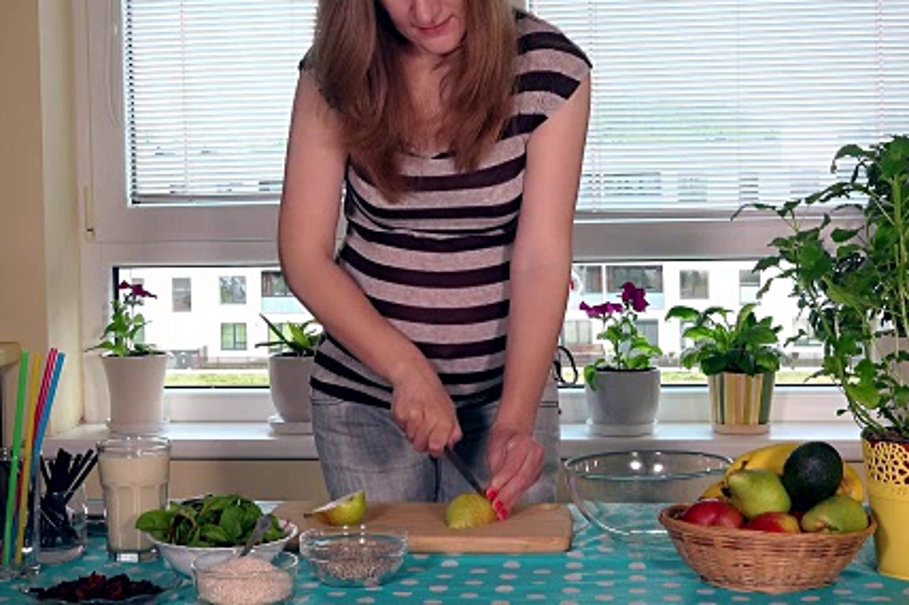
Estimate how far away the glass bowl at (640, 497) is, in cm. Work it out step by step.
Opposite edges: (563, 464), (730, 464)
Real span ≈ 18.5 cm
Span in pixels = 730 - 563 = 167 px
Focal length ≈ 1640 px
Depth = focal length × real span / span in pixels = 1640 × 18.5 / 167 = 181.7 cm
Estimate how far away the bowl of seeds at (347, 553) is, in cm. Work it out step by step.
Opposite edges: (299, 552), (408, 552)
Real span ≈ 11.0 cm
Span in pixels = 408 - 299 = 109 px
Depth = focal length × real span / span in pixels = 1640 × 11.0 / 109 = 165.5 cm
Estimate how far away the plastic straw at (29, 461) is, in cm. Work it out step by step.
Opposite edges: (41, 371), (19, 563)
Real span ≈ 19.9 cm
Span in pixels = √((41 - 19)² + (563 - 371)²) = 193 px
Depth = focal length × real span / span in pixels = 1640 × 19.9 / 193 = 169.1 cm
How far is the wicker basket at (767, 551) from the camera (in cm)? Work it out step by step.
Opposite edges: (659, 516), (870, 536)
Real span ≈ 20.6 cm
Span in pixels = √((870 - 659)² + (536 - 516)²) = 212 px
Depth = focal length × real span / span in pixels = 1640 × 20.6 / 212 = 159.4 cm
